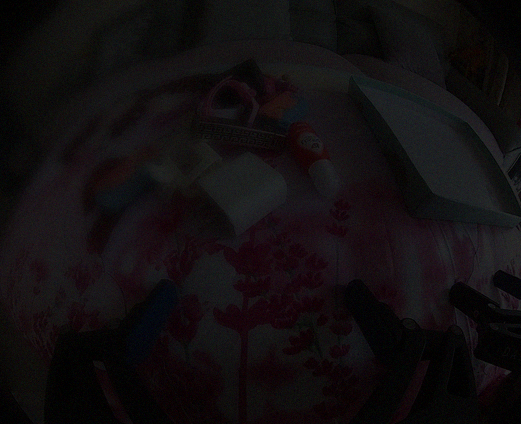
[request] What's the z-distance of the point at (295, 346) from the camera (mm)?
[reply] 89
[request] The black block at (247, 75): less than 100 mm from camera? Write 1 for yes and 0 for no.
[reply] 0
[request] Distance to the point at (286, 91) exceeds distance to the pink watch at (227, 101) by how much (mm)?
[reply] 38
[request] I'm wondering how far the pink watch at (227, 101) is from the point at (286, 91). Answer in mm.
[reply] 88
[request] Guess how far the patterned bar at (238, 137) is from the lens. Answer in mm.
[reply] 141
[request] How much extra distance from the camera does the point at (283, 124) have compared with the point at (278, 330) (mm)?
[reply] 77
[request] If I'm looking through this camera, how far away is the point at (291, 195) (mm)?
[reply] 141
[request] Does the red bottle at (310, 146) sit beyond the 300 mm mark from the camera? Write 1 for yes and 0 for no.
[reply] 0
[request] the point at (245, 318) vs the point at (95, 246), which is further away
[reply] point at (95, 246)
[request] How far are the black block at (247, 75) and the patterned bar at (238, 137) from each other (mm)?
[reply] 79
